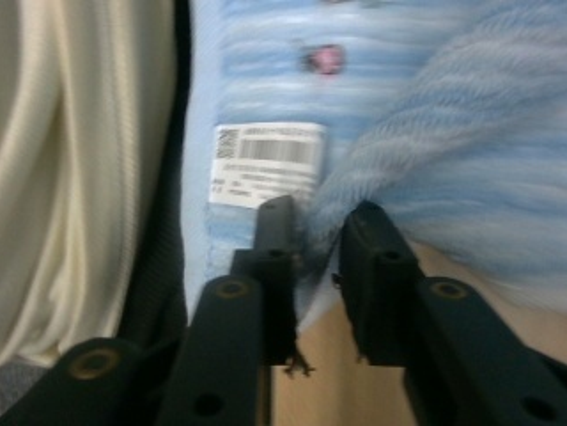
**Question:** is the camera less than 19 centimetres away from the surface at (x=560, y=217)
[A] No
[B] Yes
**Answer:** [B] Yes

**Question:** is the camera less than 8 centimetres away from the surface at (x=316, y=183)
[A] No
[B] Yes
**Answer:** [A] No

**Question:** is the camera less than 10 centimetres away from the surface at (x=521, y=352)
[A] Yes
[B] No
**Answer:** [A] Yes

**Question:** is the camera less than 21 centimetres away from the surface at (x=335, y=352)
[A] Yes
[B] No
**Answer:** [A] Yes

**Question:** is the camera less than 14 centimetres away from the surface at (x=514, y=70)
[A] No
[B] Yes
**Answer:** [B] Yes

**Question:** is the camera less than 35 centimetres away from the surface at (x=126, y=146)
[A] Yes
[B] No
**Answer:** [A] Yes

